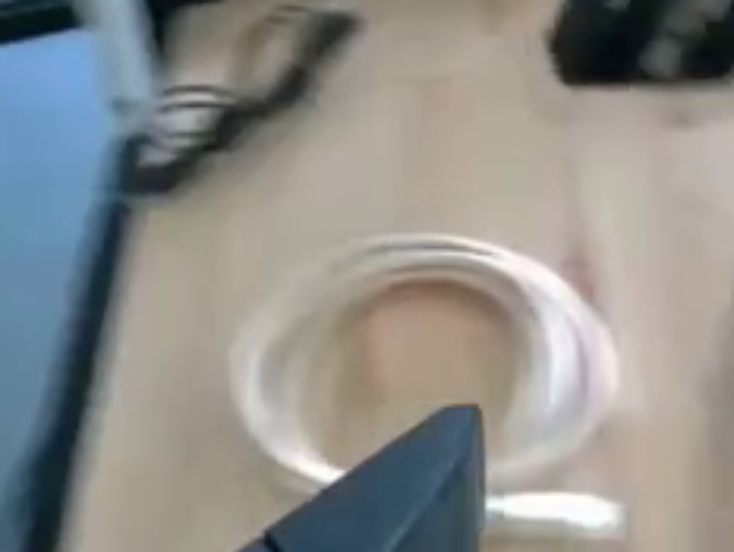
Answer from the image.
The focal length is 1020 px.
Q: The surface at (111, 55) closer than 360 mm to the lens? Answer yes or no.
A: No.
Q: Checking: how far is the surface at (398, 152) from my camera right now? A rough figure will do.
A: 528 mm.
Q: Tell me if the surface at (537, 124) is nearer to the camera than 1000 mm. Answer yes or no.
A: Yes.
